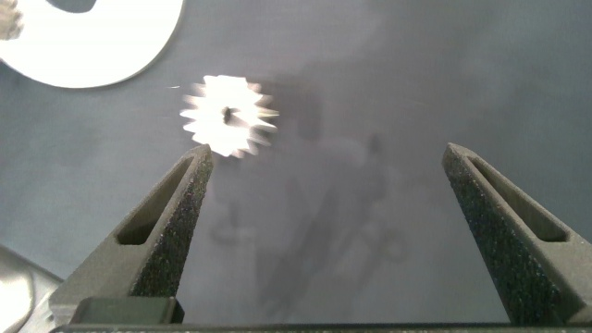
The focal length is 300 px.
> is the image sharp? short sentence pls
No, it looks soft, with visible blur on the toothed part.
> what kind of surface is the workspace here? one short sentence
It's a smooth, dark grey surface with faint reflections.
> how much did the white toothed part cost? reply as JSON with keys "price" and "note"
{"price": null, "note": "can't tell the price from a photo"}
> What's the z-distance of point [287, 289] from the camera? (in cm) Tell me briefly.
It's roughly 25.1 cm from the lens.
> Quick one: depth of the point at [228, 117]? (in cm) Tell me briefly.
I'd say 19.1 cm.
